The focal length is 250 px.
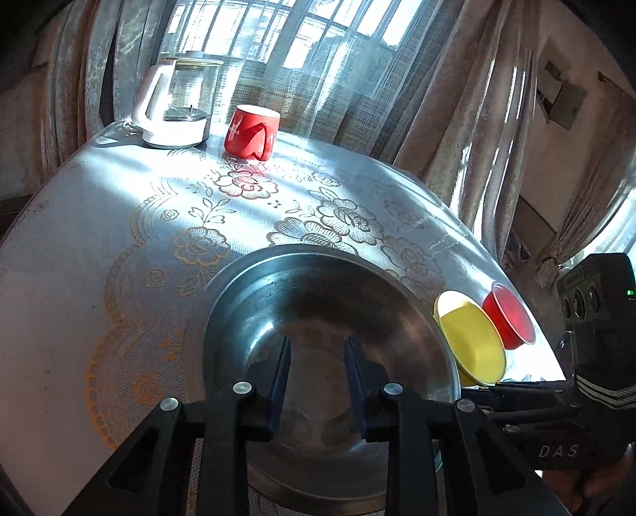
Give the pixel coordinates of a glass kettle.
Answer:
(174, 106)

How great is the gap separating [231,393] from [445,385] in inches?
5.81

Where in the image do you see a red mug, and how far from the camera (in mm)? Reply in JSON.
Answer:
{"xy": [250, 132], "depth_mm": 330}

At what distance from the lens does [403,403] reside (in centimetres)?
6.8

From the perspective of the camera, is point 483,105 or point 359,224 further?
point 483,105

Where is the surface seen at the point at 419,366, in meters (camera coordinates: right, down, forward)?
(0.082, 0.071, 0.173)

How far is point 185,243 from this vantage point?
0.207 metres

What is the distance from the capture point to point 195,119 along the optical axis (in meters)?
0.313

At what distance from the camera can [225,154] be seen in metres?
0.365

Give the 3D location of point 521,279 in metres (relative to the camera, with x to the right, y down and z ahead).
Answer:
(1.761, 0.015, 1.547)

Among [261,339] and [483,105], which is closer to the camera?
[261,339]

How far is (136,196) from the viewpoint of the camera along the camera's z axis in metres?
0.222

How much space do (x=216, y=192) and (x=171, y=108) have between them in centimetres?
23.5

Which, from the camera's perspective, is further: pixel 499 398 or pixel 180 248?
pixel 180 248

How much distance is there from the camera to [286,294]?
178 millimetres

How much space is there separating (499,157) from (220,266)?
126.3 centimetres

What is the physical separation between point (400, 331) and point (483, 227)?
127.2 cm

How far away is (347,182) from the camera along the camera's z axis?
452 mm

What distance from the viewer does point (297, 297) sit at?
0.182 meters

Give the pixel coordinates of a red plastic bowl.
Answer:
(510, 315)

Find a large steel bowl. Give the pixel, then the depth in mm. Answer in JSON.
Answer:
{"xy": [318, 317], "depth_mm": 191}
